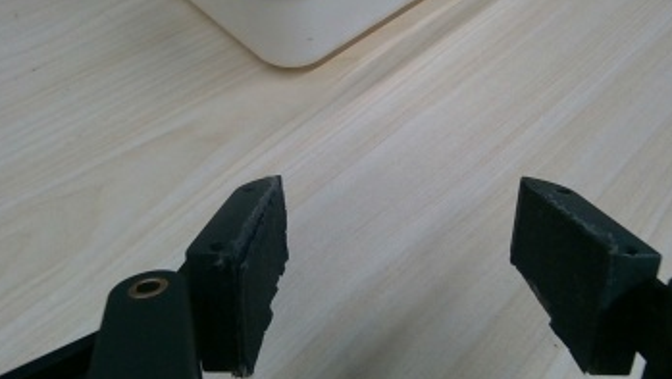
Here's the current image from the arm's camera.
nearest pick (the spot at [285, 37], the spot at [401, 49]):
the spot at [285, 37]
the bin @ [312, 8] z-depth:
176 millimetres
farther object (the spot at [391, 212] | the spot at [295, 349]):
the spot at [391, 212]
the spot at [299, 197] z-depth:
176 millimetres
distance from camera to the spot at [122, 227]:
173 millimetres
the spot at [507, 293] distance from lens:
150 millimetres
